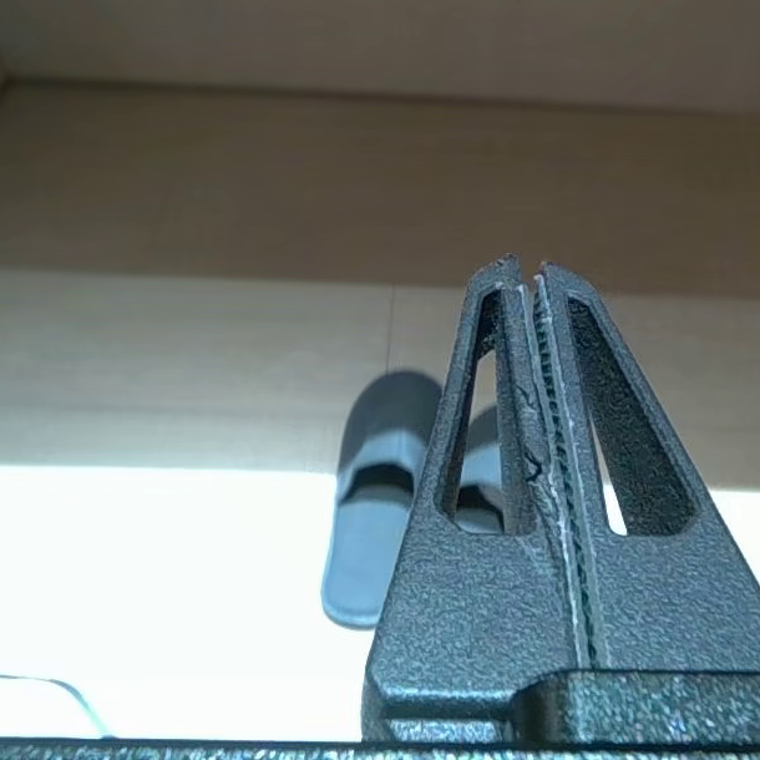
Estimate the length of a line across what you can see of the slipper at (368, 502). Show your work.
True size ≈ 25.5 cm
Endpoints: (336, 621), (404, 372)
Apparent size = √((404 - 336)² + (621 - 372)²) = 258 px
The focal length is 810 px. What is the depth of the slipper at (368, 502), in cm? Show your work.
Depth = focal length · true size / apparent size = 810 · 25.5 / 258 = 80.1 cm
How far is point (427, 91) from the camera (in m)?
1.22
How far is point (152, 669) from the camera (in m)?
0.69
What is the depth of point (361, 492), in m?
0.78
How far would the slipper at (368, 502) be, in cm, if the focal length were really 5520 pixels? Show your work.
Depth = focal length · true size / apparent size = 5520 · 25.5 / 258 = 545.6 cm
